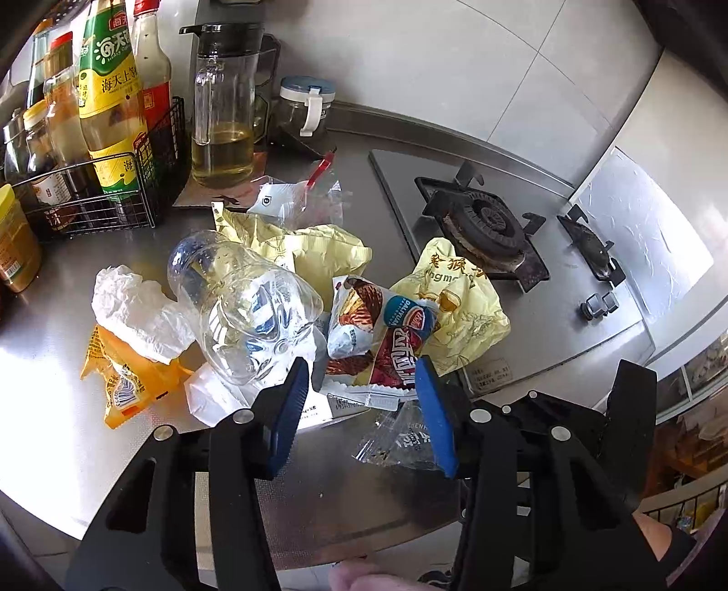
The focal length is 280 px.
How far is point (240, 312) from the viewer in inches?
5.47

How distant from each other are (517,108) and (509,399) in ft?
2.017

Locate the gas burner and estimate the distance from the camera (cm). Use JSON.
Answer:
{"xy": [487, 223], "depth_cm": 35.8}

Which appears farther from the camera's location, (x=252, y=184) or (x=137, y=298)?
(x=252, y=184)

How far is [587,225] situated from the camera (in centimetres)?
67.3

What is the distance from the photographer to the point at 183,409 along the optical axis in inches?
6.15

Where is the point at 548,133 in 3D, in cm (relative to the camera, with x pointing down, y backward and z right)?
(-42.2, -53.4, 48.8)

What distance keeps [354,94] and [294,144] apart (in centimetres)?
17.9

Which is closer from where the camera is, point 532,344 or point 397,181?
point 532,344

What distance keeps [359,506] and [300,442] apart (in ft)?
0.207

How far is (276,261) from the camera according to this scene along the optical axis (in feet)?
0.622

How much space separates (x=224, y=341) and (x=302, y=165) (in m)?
0.298

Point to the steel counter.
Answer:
(68, 432)

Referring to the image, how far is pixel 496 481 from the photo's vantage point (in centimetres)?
4.9

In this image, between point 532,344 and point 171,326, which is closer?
point 171,326

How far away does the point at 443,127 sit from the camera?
50.3cm

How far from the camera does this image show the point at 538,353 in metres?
0.274

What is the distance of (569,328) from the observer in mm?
323

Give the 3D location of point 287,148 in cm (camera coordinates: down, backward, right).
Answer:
(-21.6, -36.9, -11.6)
